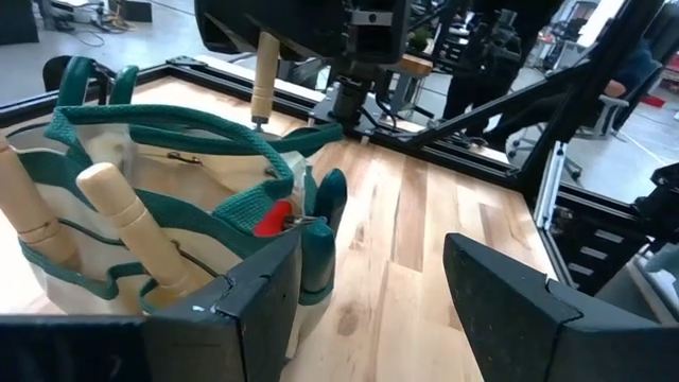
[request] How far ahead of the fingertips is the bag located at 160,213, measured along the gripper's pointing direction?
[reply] Approx. 47 millimetres
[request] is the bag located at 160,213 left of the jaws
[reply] Yes
